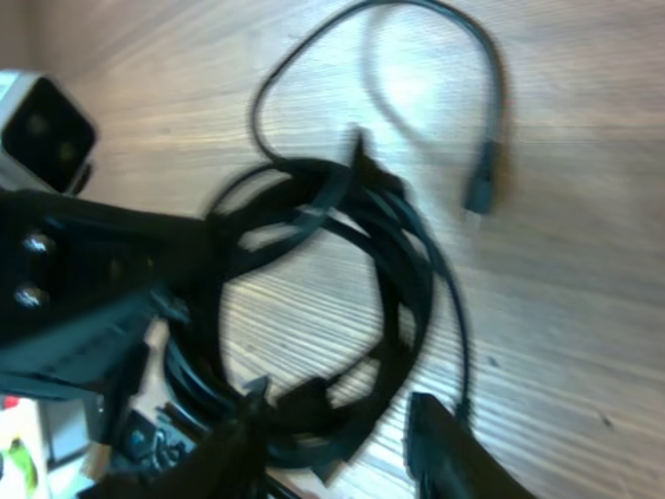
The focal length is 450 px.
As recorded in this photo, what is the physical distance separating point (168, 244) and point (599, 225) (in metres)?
0.211

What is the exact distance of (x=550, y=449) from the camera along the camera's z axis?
26.9 cm

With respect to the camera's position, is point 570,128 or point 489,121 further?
point 489,121

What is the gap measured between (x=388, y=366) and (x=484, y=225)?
14.2cm

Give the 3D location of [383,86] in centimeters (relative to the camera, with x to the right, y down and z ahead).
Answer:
(3.5, -11.3, 31.1)

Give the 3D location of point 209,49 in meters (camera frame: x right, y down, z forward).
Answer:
(-0.120, -0.196, 0.441)

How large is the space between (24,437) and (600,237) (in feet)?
7.913

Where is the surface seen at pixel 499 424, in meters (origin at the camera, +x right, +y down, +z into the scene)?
(0.109, 0.115, 0.290)

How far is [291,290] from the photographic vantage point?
1.351 feet

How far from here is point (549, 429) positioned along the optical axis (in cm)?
26.7

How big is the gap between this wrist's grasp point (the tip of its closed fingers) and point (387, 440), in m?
0.295

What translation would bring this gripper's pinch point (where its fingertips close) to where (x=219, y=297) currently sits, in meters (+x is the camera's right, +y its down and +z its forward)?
(-0.043, -0.017, 0.071)

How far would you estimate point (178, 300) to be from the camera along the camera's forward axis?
6.32 inches

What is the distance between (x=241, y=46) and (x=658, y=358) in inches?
15.40

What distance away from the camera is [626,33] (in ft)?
0.690

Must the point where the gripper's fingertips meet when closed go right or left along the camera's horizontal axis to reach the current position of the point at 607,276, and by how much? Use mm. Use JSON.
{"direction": "right", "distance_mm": 144}

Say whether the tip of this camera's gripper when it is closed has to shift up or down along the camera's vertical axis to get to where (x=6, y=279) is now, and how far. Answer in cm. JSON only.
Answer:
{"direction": "up", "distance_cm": 2.5}

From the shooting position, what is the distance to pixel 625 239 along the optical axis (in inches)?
8.84

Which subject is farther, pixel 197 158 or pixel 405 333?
pixel 197 158

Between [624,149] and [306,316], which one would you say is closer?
[624,149]

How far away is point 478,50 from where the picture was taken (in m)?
0.261

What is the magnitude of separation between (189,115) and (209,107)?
0.042 m

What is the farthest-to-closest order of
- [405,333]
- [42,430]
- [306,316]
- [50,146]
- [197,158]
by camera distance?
1. [42,430]
2. [197,158]
3. [306,316]
4. [50,146]
5. [405,333]

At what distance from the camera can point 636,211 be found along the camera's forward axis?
0.219 metres

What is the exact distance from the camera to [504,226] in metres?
0.267

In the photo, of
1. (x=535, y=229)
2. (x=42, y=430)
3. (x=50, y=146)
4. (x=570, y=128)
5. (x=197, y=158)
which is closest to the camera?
(x=50, y=146)

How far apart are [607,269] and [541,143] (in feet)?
0.251
